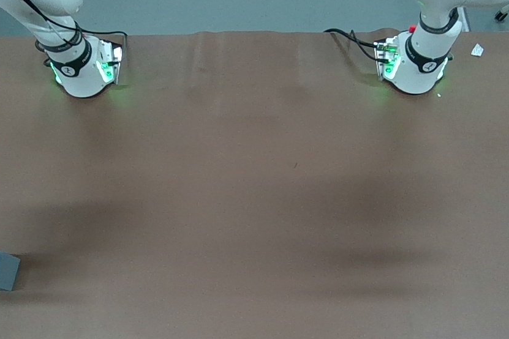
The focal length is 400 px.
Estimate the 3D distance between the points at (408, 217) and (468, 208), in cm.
17.7
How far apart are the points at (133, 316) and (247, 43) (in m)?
0.94
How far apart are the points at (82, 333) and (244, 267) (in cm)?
44.9
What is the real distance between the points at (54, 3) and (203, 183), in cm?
56.6
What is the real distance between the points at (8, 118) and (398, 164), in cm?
121.2
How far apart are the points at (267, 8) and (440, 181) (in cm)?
182.3
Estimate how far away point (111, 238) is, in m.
1.13
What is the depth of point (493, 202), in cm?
114.6
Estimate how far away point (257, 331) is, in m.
1.03
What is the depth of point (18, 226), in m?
1.15
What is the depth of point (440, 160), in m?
1.20
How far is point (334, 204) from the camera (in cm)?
114.7
